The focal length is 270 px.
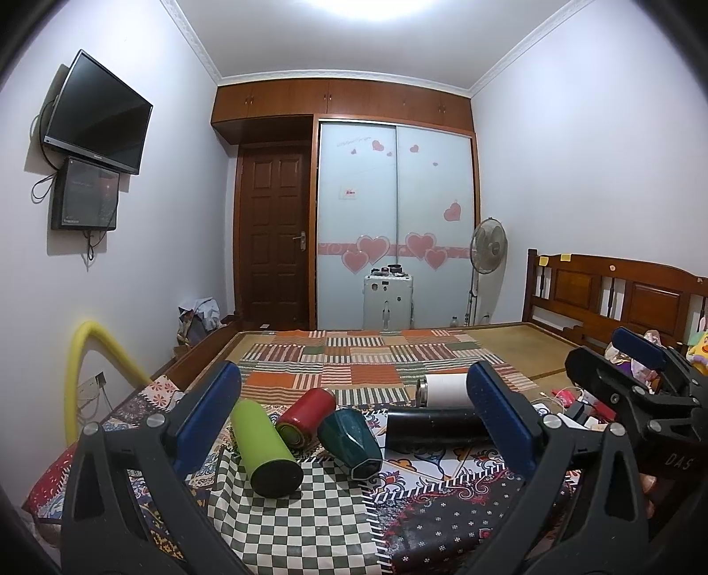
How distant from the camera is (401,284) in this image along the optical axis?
197.2 centimetres

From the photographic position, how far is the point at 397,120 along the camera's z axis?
211.8 cm

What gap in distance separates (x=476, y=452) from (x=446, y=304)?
2.206 metres

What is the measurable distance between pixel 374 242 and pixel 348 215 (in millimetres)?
324

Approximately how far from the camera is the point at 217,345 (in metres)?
1.109

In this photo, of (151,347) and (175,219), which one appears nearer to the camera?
(151,347)

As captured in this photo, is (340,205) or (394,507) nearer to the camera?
(394,507)

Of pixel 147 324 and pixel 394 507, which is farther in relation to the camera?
pixel 147 324

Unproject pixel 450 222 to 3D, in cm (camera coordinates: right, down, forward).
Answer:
(88.0, -57.3, 232.9)

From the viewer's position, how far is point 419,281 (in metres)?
2.378

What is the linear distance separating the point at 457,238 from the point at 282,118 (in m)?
1.948

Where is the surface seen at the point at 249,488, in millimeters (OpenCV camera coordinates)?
(-131, 255, 252)

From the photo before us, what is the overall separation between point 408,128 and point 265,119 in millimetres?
1309

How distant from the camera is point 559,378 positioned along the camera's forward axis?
83.0 cm

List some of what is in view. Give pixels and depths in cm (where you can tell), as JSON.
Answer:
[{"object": "white cup", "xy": [445, 389], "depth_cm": 39.2}, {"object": "striped patchwork blanket", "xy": [354, 362], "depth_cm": 111.4}, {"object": "green flask", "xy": [265, 442], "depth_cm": 27.6}, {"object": "black flask", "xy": [436, 429], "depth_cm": 32.6}, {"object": "yellow tube", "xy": [75, 357]}, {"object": "wooden headboard", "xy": [619, 301]}]

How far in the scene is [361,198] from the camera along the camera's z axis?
2.254 m

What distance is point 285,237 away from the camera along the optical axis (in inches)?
109.80

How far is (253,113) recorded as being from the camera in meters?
1.987
